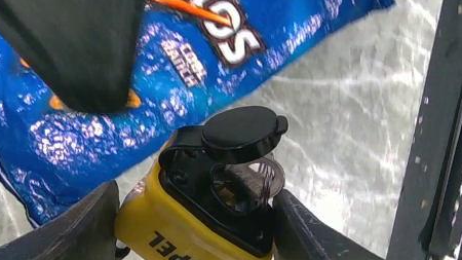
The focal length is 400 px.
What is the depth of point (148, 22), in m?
0.276
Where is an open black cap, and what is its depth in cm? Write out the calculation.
Pixel: (244, 131)
Opposite edges: (201, 139), (288, 128)
Size in the image = sqrt((288 - 201)^2 + (139 - 128)^2) = 88 px
Actual size ≈ 2.4 cm
Distance from the camera = focal length * actual size / size in the image = 400 * 2.4 / 88 = 10.9 cm
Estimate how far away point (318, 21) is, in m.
0.270
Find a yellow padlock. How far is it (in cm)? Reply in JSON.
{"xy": [197, 233], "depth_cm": 12.2}
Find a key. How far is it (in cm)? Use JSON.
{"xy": [251, 182], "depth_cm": 12.4}
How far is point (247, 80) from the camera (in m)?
0.284
